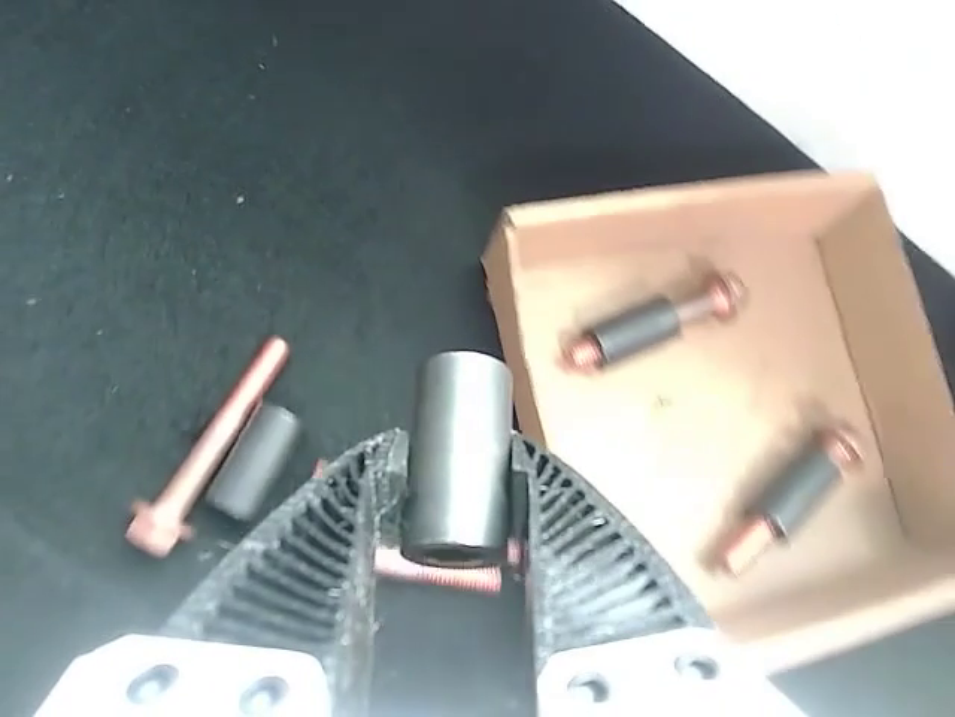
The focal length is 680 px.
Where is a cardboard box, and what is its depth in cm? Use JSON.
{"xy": [708, 410], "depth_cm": 27.6}
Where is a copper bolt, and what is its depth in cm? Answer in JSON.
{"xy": [157, 526], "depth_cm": 21.3}
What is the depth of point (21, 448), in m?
0.231
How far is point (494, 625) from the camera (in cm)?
24.8
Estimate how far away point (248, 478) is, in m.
0.228
